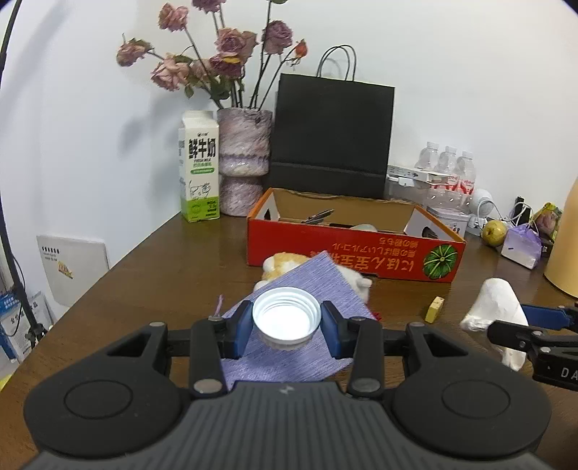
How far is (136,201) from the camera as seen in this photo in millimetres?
704

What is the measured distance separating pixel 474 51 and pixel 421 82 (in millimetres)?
252

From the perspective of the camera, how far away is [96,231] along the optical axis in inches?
29.27

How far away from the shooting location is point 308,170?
0.556 meters

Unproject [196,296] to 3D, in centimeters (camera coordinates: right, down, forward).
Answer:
(-10.9, 6.6, 30.4)

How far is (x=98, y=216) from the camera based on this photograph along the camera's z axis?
2.375ft

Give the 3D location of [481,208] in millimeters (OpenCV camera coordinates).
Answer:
(545, -92, 613)

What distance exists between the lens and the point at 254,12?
509 millimetres

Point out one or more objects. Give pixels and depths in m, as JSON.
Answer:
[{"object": "small yellow block", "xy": [434, 309], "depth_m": 0.271}, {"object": "purple cloth", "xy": [289, 364], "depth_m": 0.205}, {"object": "white bottle cap", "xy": [286, 318], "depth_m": 0.144}, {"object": "milk carton", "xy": [199, 174], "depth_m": 0.515}, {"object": "black paper bag", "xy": [331, 137], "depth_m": 0.533}, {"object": "open red cardboard box", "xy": [354, 250], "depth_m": 0.358}]

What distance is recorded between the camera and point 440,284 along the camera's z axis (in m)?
0.365

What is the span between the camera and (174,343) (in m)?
0.093

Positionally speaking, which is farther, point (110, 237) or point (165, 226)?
point (110, 237)

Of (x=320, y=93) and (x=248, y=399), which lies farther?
(x=320, y=93)

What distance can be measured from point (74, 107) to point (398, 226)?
40.23 inches

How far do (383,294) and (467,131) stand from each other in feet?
1.994

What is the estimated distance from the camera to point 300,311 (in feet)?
0.482

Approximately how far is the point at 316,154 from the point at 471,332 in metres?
0.443
